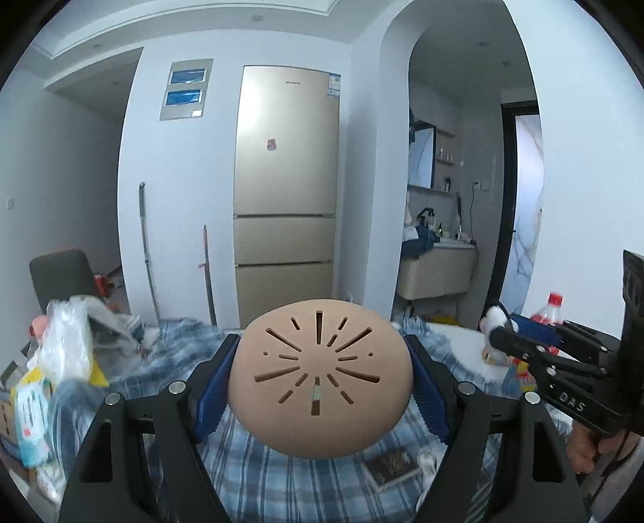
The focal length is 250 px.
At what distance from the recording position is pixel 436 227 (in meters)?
2.079

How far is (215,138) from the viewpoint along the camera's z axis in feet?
4.516

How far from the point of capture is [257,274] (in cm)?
123.2

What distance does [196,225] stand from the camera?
151.1 cm

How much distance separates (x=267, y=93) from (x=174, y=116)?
2.644 ft

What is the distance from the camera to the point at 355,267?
5.487 ft

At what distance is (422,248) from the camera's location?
151.1cm

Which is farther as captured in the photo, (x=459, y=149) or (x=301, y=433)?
(x=459, y=149)

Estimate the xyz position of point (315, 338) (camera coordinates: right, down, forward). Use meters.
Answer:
(-0.003, 0.027, 0.098)

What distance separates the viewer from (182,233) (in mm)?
1493

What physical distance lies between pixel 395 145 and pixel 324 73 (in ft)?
2.021

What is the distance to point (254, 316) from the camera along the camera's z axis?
1.289m

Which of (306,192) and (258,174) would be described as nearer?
(258,174)

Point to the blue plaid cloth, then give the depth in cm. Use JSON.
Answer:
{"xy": [258, 479], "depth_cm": 21.8}

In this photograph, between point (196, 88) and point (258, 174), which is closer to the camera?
point (258, 174)

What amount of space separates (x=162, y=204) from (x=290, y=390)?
1.771 meters

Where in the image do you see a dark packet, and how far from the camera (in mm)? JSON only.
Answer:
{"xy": [393, 463], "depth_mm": 233}

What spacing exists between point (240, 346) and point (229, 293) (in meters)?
1.750

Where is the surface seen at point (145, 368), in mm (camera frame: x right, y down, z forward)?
(-305, 168, 324)

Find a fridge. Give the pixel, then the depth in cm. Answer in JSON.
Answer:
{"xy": [286, 193], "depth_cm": 116.0}
